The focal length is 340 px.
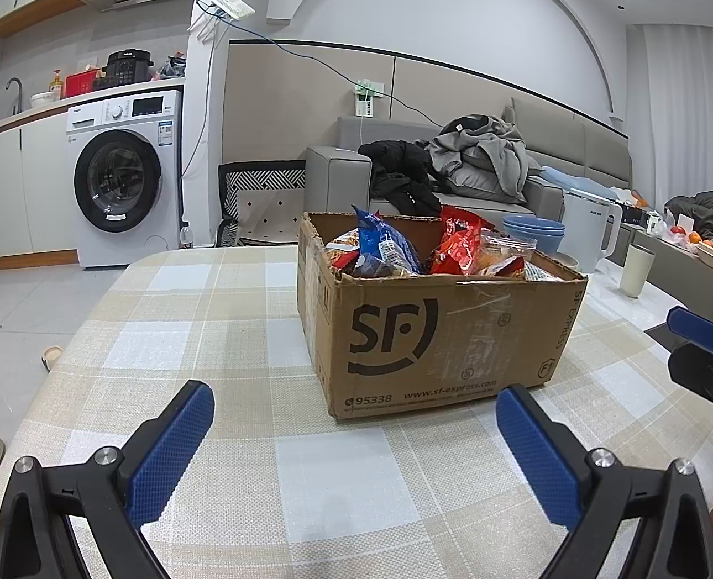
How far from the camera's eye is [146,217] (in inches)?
64.63

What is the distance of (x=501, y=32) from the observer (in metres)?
2.32

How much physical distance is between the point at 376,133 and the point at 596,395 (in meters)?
2.32

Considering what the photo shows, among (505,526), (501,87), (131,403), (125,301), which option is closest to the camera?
(505,526)

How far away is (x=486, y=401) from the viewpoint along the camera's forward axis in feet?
0.96

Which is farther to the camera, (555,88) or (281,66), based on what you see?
(555,88)

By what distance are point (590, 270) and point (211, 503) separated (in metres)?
1.27

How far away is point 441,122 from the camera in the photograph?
2517 mm

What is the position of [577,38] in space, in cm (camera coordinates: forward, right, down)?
(247.0, 254.9, -286.6)

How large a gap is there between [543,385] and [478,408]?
3.60 inches

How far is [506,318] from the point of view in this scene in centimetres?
23.6

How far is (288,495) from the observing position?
19.5 cm

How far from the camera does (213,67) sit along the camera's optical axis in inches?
57.25

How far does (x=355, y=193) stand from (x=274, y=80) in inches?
48.34

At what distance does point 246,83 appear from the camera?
2.01 metres

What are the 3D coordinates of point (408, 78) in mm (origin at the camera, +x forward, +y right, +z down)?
(2312, 418, -1675)

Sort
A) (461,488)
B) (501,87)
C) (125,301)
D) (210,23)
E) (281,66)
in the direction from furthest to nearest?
(501,87), (281,66), (210,23), (125,301), (461,488)

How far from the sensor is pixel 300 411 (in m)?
0.27

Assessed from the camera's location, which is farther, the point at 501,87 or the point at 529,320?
the point at 501,87

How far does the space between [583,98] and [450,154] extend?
240.4 cm

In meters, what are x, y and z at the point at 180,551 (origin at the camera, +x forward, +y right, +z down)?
(0.139, -0.105, 0.159)

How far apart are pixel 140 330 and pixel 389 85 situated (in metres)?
2.60

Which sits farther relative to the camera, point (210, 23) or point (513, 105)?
point (513, 105)
